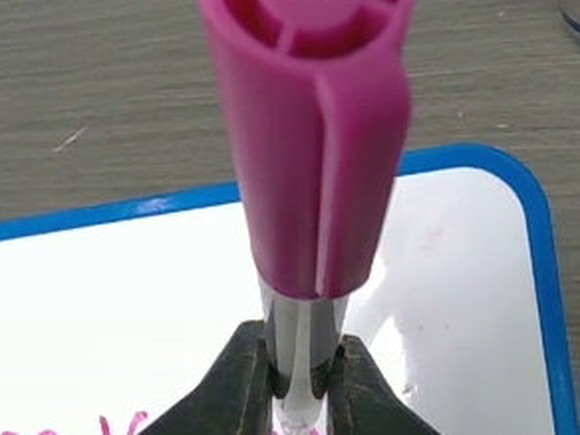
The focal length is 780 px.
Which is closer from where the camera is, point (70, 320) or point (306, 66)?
point (306, 66)

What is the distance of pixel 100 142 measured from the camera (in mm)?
457

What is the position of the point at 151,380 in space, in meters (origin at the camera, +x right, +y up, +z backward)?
(-0.041, -0.048, -0.230)

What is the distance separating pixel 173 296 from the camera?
225 millimetres

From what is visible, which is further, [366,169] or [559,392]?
[559,392]

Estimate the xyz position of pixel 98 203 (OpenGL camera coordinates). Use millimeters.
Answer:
(-106, 7, -436)

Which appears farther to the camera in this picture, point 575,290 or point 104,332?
point 575,290

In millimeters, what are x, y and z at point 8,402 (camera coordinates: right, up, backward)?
(-90, -59, -247)

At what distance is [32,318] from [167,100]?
8.99 inches

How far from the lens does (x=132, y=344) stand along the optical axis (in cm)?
23.1

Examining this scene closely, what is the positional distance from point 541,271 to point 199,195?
9.5cm

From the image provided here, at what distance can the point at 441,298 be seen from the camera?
0.197 m

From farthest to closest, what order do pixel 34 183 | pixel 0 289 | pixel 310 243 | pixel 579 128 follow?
1. pixel 34 183
2. pixel 579 128
3. pixel 0 289
4. pixel 310 243

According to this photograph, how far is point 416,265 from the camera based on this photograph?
199 millimetres

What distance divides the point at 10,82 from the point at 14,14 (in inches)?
2.38

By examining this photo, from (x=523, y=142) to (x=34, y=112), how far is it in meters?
0.304

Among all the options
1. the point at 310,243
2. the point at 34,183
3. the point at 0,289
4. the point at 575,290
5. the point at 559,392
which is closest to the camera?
the point at 310,243

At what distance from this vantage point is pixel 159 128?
1.447 feet

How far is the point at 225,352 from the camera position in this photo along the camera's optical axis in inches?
5.04

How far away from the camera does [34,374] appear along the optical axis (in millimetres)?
243

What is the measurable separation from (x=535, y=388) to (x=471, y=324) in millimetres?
22

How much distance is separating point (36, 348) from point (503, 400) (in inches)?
5.57

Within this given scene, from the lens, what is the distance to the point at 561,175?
12.87 inches
